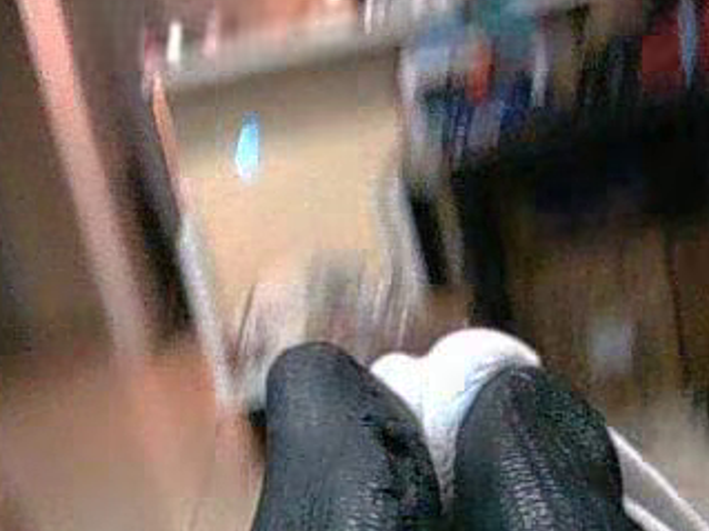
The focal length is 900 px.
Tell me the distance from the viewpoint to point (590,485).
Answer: I'd say 0.070 m.
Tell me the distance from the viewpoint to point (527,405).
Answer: I'd say 0.080 m.
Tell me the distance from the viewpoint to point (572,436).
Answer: I'd say 0.077 m.
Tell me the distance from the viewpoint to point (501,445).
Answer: I'd say 0.075 m.
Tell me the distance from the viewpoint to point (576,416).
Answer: I'd say 0.084 m.
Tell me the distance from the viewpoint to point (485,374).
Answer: I'd say 0.089 m.
